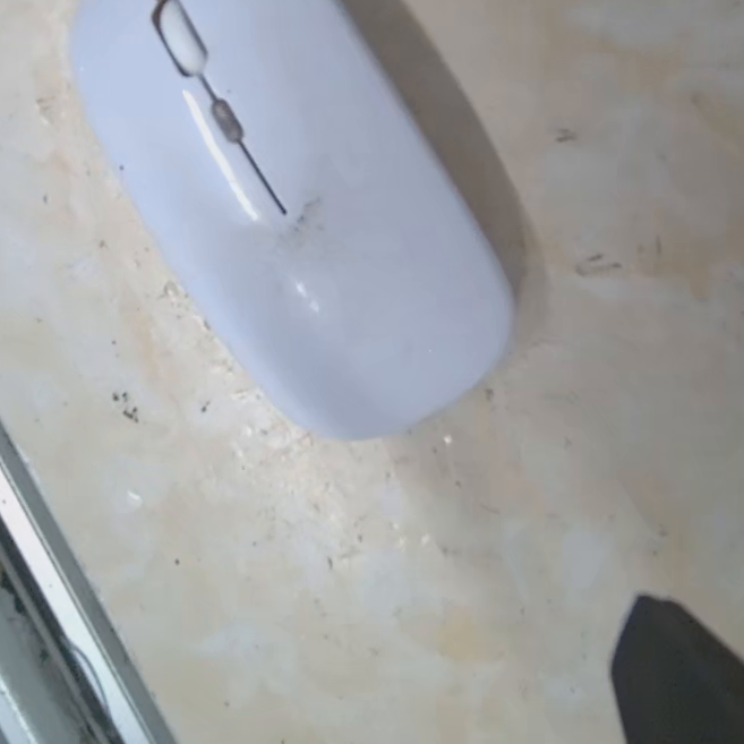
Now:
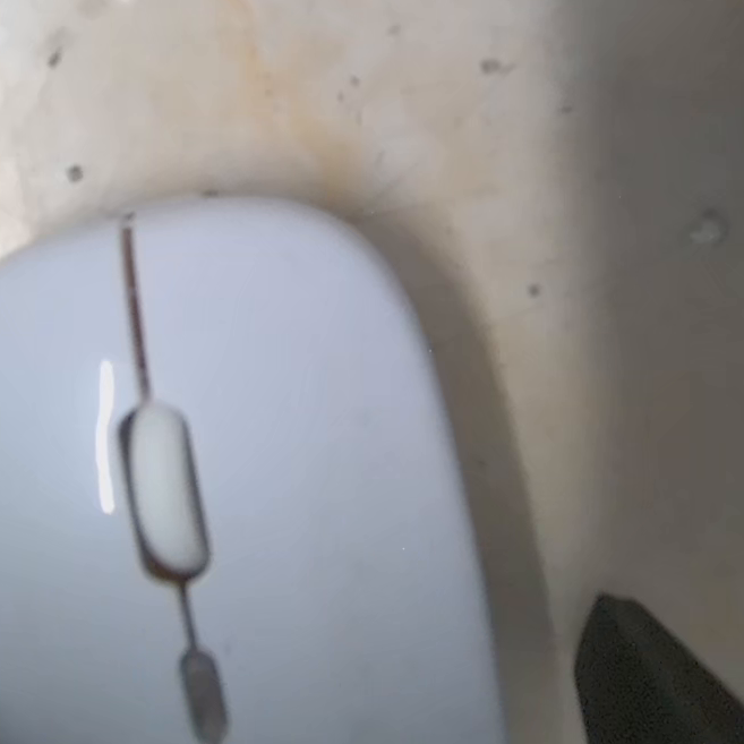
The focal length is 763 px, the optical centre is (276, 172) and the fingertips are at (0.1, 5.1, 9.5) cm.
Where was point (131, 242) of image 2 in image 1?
out of view
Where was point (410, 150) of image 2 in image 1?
out of view
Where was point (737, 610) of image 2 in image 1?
[567, 29]
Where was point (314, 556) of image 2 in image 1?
[261, 38]
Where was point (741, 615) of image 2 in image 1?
[570, 31]
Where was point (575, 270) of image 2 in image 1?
out of view
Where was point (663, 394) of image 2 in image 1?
out of view
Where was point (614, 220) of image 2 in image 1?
out of view
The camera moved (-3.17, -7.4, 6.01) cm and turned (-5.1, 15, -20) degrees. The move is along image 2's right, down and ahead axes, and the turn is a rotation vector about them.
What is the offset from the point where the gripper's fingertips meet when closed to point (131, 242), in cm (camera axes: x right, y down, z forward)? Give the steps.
Same point in image 1: out of view, so can't triangulate
Estimated depth ≈ 8.0 cm
Right of the camera = (x − centre x) × depth / focal length = (131 − 276) × 8.0 / 763 = -1.5 cm
Down from the camera = (y − centre y) × depth / focal length = (242 − 172) × 8.0 / 763 = 0.7 cm
From the fingertips = (right, down, depth) − fingertips = (-1.5, 0.7, 8.0) − (0.1, 5.1, 9.5) = (-1.6, -4.4, -1.5) cm
Would the fingertips close on that exact spot? no
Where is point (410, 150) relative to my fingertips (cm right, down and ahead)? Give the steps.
Same point in image 1: out of view, so can't triangulate
Estimated depth ≈ 8.5 cm
Right of the camera = (x − centre x) × depth / focal length = (410 − 276) × 8.5 / 763 = 1.5 cm
Down from the camera = (y − centre y) × depth / focal length = (150 − 172) × 8.5 / 763 = -0.2 cm
From the fingertips = (right, down, depth) − fingertips = (1.5, -0.2, 8.5) − (0.1, 5.1, 9.5) = (1.4, -5.3, -1.0) cm
Would the fingertips close on that exact spot? no
